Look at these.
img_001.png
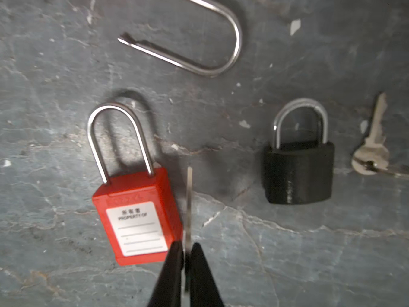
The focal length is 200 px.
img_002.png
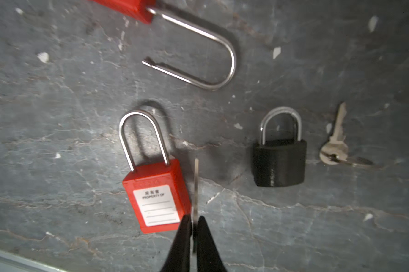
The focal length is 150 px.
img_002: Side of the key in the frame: right.
